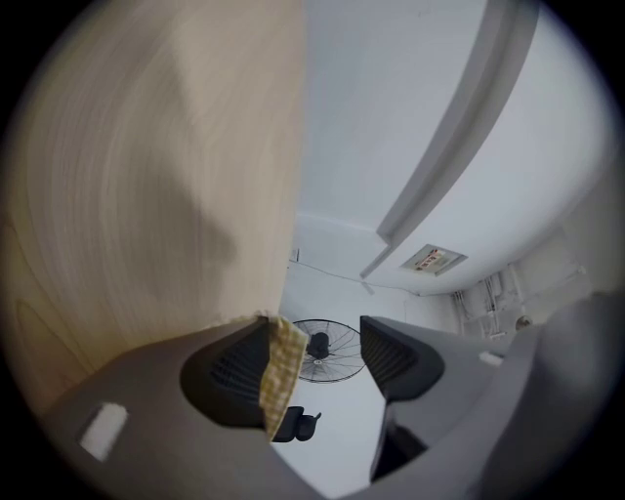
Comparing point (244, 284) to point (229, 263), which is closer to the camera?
point (229, 263)

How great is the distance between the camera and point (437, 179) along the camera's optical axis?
2.205 feet

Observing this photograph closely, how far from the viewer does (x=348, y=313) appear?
1.453m

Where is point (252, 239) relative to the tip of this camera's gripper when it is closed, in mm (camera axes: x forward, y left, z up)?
(108, 107, 63)

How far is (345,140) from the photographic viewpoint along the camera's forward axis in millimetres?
656

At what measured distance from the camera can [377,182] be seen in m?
0.819

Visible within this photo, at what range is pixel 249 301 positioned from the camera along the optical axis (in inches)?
9.43

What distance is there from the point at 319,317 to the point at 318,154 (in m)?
1.405

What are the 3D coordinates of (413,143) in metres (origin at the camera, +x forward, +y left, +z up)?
(0.580, -0.504, 0.533)

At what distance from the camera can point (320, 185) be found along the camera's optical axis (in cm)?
91.1

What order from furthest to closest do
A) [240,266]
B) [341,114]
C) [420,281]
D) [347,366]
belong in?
[420,281], [347,366], [341,114], [240,266]

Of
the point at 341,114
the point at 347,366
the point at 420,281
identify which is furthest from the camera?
the point at 420,281

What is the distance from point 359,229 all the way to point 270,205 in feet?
3.285

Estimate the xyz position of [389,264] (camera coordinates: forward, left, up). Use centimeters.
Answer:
(125.3, -66.9, -16.5)

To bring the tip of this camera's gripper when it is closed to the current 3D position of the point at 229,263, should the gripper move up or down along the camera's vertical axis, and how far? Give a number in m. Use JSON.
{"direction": "up", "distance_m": 0.033}

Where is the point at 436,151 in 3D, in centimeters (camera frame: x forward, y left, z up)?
(57.4, -64.7, 50.9)

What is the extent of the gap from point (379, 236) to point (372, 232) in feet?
0.215

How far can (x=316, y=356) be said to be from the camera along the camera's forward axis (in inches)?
36.83

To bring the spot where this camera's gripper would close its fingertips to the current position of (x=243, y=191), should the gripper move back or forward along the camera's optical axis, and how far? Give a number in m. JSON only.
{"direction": "forward", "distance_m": 0.052}

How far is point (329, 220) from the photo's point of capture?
1156mm

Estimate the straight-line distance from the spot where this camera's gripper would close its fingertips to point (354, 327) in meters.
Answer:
1.558

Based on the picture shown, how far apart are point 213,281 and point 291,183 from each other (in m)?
0.330

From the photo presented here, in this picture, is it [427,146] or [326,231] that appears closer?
[427,146]

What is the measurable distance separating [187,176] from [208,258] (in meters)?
0.076

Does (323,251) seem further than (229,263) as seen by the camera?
Yes

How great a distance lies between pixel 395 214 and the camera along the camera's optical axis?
38.88 inches

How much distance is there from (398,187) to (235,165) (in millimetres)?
956
